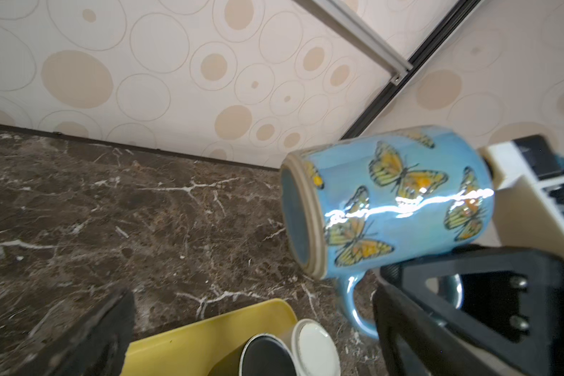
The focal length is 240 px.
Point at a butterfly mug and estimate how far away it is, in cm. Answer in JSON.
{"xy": [387, 198], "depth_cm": 13.8}
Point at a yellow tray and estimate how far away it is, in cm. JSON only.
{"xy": [182, 352], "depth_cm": 31.8}
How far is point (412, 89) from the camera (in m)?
0.720
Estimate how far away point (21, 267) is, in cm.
29.6
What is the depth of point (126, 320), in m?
0.089
